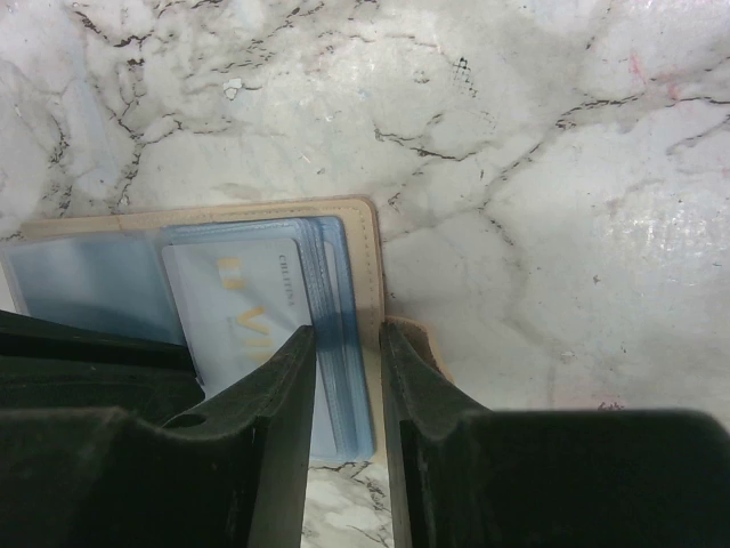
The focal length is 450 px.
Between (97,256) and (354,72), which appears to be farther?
(97,256)

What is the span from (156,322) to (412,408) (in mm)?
131

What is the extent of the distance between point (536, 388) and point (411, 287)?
5.3 centimetres

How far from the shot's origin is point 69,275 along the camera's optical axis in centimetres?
19.1

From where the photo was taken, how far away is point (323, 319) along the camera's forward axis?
0.498ft

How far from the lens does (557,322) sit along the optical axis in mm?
136

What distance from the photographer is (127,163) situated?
165 millimetres

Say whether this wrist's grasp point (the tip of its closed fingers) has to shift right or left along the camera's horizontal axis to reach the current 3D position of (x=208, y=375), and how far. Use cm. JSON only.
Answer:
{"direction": "left", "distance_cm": 5.6}

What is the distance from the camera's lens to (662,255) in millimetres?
120

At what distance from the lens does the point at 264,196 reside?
0.15 metres

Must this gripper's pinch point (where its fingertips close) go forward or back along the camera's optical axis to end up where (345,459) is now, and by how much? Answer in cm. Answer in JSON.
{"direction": "forward", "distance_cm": 2.5}

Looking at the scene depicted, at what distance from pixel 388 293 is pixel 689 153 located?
3.59 inches

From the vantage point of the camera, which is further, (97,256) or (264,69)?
(97,256)

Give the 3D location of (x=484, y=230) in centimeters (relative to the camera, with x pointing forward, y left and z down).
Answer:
(13.3, -3.4, -1.4)

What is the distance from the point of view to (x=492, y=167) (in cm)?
12.6

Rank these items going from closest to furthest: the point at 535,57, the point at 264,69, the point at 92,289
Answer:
the point at 535,57, the point at 264,69, the point at 92,289

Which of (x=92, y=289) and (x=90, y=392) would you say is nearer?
(x=90, y=392)

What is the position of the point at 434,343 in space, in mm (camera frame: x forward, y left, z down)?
(152, -22, 23)

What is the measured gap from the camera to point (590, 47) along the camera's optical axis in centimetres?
10.8

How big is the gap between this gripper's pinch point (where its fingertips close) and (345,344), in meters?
0.007

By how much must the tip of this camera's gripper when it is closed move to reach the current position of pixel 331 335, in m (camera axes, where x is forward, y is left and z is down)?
(0.004, 0.006, 0.000)

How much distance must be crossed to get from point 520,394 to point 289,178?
105 millimetres

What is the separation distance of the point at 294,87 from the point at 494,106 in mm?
59

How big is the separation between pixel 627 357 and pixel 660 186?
0.168 feet

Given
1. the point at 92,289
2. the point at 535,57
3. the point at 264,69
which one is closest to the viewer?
the point at 535,57

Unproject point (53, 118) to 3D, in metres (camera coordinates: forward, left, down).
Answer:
(0.168, 0.120, -0.060)

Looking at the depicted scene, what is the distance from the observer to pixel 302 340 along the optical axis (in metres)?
0.12
